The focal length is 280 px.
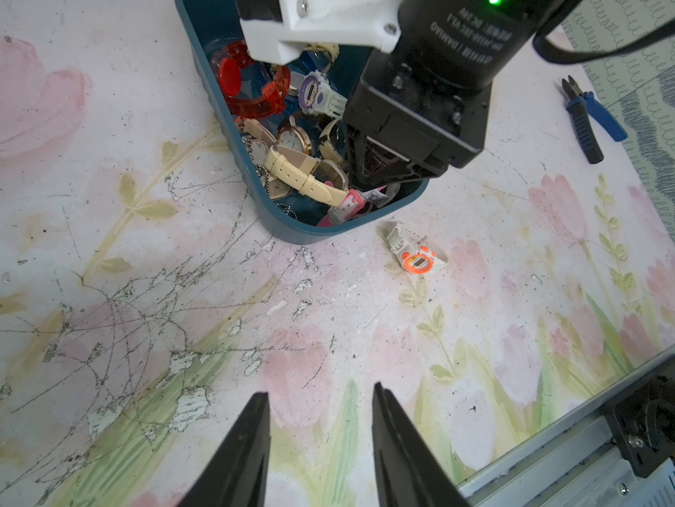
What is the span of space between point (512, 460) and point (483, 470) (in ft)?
0.120

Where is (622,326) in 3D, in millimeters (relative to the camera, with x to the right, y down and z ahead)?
(378, 91, 401)

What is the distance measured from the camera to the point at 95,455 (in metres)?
0.173

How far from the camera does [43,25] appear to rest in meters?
0.224

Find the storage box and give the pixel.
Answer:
[304,232]

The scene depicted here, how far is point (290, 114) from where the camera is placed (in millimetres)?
265

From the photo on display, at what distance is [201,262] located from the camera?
0.739 feet

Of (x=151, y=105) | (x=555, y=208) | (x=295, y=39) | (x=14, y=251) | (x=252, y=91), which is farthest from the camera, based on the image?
(x=555, y=208)

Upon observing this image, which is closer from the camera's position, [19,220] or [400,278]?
[19,220]

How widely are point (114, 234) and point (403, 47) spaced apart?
0.227 m

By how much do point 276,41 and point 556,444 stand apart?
42.1 cm

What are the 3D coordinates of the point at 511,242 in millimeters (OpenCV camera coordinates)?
(216, -14, 366)

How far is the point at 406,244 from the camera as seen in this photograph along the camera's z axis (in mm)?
277

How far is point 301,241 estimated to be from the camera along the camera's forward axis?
238 mm

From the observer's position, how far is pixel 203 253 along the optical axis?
0.227 m

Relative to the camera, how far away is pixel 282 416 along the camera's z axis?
22.0 centimetres

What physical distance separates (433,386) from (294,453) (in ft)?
0.453
